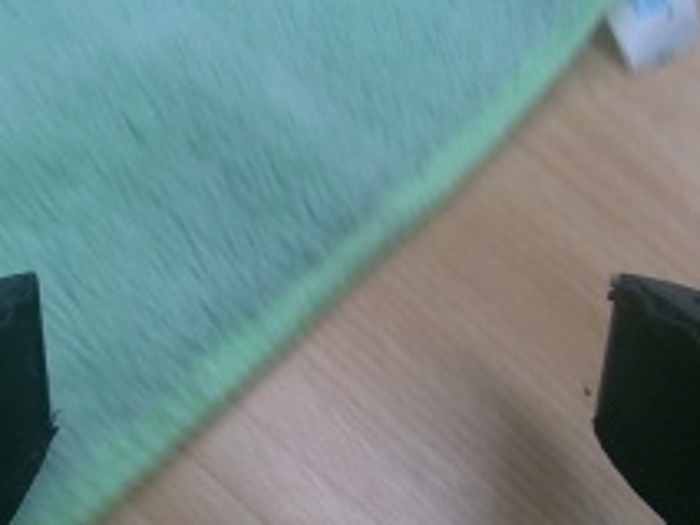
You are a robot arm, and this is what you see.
**Question:** What's the distance to the spot at pixel [18, 100] from the camera position? A rough figure will do.
**Answer:** approximately 14 cm

**Question:** the spot at pixel [582, 84] further from lens than the spot at pixel [543, 331]
**Answer:** yes

**Question:** the camera and the spot at pixel [556, 305] less than 8.3 cm apart?
**Answer:** no

